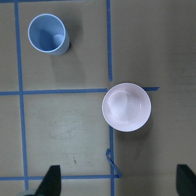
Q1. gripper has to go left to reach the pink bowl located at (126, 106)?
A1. no

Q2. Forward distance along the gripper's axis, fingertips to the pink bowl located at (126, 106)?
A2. 34.9 cm forward.

